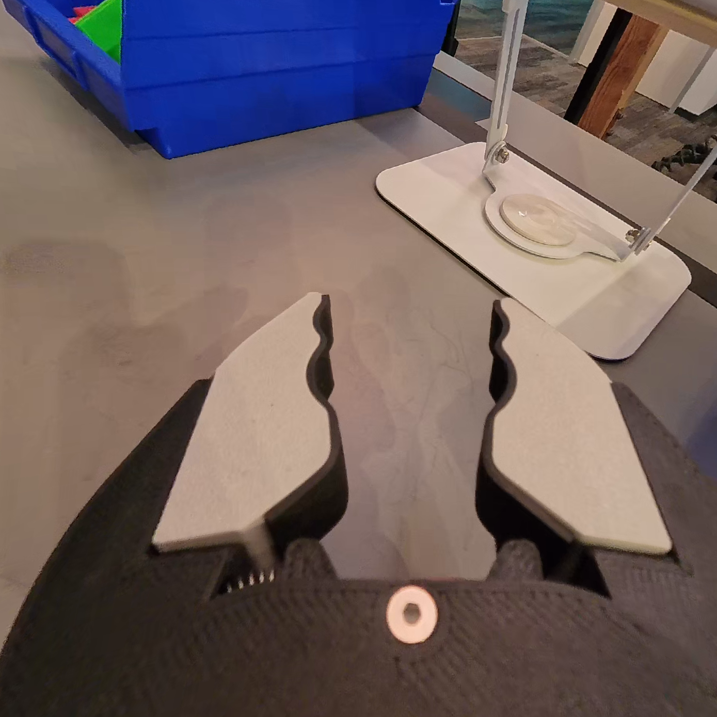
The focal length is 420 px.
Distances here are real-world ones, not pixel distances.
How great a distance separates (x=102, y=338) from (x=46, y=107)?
228 millimetres

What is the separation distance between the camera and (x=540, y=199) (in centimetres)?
31.3

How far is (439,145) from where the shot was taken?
0.369 meters

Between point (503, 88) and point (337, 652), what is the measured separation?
1.119ft

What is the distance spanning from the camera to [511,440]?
77 mm

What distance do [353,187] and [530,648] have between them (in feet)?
1.016

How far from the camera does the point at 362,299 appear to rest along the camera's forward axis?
24.3 cm

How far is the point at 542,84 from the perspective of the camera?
2723 mm

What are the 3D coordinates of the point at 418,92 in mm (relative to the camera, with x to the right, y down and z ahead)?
(64, -273, 394)

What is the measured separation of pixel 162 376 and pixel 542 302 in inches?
8.53

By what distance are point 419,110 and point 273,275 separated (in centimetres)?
28.8

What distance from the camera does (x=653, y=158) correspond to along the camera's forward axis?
87.12 inches

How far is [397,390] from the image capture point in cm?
20.9

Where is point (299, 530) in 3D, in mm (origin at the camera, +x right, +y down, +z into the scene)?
(-9, 28, 74)

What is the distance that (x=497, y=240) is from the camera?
287 mm

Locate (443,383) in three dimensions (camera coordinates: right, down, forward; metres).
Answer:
(0.046, 0.011, 0.214)

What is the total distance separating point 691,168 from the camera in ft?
7.211

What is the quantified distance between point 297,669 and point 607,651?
1.38 inches
